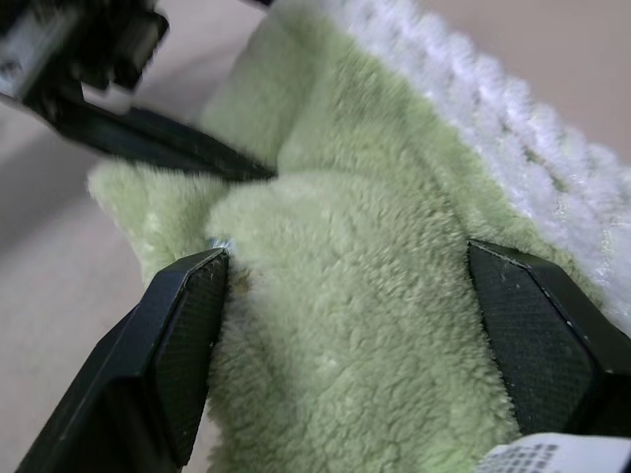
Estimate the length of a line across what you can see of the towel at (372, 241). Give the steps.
True span: about 10.2 cm
Endpoints: (210, 393), (530, 96)
Span in the image = sqrt((530 - 210)^2 + (393 - 96)^2) = 437 px
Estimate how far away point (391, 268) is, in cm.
8.5
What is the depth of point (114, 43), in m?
0.13
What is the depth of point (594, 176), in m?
0.09
